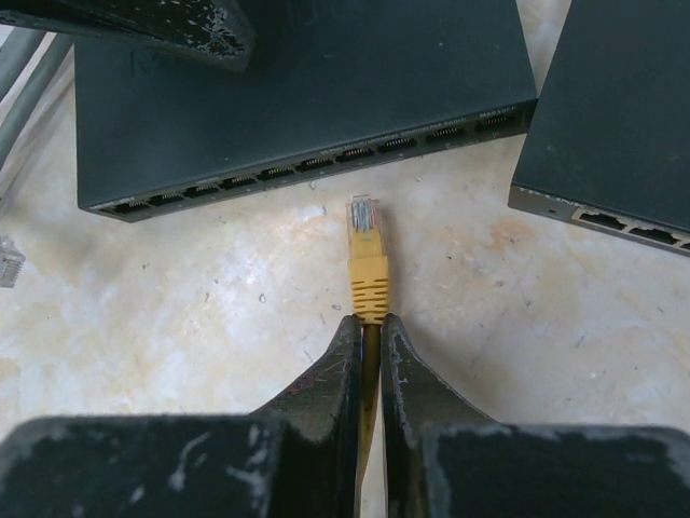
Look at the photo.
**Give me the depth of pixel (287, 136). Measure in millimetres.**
Looks like 153 millimetres.

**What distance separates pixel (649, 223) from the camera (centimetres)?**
It's about 12 centimetres away.

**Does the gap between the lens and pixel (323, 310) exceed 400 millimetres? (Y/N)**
N

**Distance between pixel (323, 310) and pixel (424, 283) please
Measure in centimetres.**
4 centimetres

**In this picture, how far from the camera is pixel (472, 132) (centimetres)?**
15 centimetres.

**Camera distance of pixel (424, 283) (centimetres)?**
16 centimetres or so.

